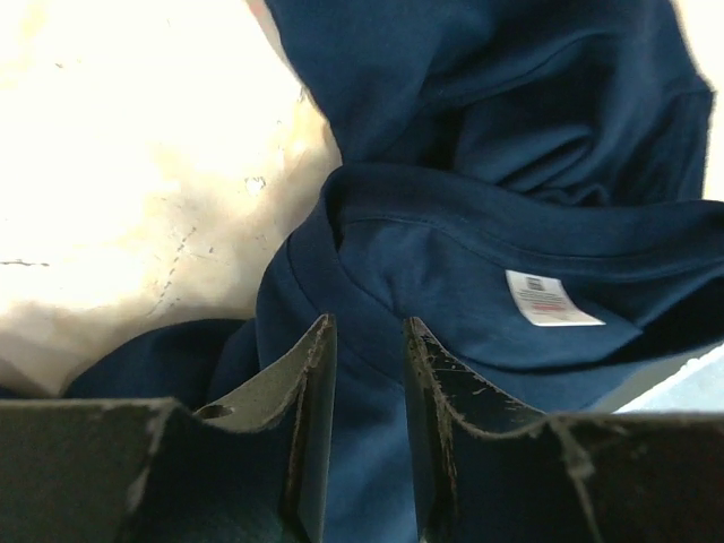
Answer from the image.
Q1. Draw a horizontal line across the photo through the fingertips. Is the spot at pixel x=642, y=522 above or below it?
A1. The spot at pixel x=642, y=522 appears below the fingertips in the photo.

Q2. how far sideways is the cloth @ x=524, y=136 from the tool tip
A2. Maybe 5.9 cm right.

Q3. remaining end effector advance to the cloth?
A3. Estimated 7.0 cm.

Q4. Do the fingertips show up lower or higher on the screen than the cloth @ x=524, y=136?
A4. In the picture, the fingertips appear lower than the cloth @ x=524, y=136.

